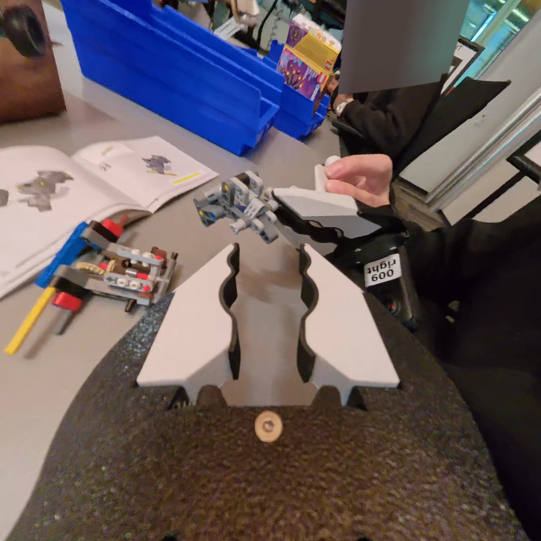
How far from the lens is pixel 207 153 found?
0.357 metres

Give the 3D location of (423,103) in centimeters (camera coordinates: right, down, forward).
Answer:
(50.6, -55.5, 75.3)

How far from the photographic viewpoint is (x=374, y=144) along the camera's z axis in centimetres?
81.6

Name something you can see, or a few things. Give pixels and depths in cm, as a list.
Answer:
- purple set box (305, 67): 58.2 cm
- yellow axle (29, 319): 13.0 cm
- open instruction booklet (88, 187): 19.8 cm

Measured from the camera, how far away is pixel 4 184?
0.174 meters

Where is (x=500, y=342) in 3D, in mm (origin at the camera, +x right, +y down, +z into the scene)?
(223, 70, 221)

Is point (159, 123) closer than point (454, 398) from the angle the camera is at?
No

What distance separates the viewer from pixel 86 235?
0.162 metres

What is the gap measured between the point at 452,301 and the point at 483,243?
96 millimetres

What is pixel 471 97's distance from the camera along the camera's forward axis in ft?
2.727

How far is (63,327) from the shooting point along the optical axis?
14.8 cm

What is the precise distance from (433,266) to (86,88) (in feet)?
1.922

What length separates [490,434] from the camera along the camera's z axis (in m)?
0.168

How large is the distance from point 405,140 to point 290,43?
1.603 feet

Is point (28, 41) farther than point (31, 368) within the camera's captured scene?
Yes

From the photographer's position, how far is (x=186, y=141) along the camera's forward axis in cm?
35.4

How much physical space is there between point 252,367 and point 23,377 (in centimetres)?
13.6

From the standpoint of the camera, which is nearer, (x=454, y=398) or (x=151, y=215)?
(x=454, y=398)
